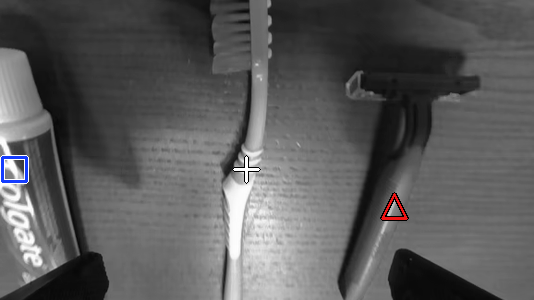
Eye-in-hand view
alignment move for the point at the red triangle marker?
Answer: right: 0.058 meters and up: 0.008 meters
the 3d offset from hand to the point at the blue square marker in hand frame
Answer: left: 0.068 meters, up: 0.030 meters and forward: 0.009 meters
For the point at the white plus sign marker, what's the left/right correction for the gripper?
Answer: right: 0.003 meters
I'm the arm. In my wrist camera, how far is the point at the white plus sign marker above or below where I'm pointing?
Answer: up: 0.021 meters
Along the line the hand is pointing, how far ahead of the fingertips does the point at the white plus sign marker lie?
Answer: 0.026 meters
